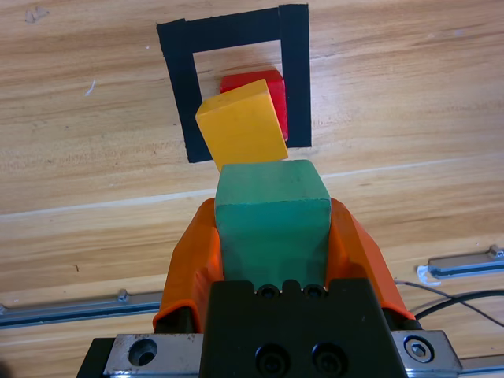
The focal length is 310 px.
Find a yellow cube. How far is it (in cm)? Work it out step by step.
Pixel: (237, 120)
Edge pixels: (205, 140), (276, 117)
Span in the image = √((276 - 205)² + (140 - 117)²) = 75 px
True span ≈ 4.0 cm
Depth = focal length · true span / span in the image = 310 · 4.0 / 75 = 16.5 cm
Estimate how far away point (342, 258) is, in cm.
10.4
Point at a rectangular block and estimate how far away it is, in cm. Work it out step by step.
Pixel: (272, 205)
Edge pixels: (218, 228), (330, 221)
Span in the image = √((330 - 218)² + (228 - 221)²) = 112 px
True span ≈ 4.2 cm
Depth = focal length · true span / span in the image = 310 · 4.2 / 112 = 11.6 cm
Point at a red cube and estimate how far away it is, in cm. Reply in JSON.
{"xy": [231, 82], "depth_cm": 20.8}
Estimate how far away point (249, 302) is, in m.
0.075
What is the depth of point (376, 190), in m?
0.279
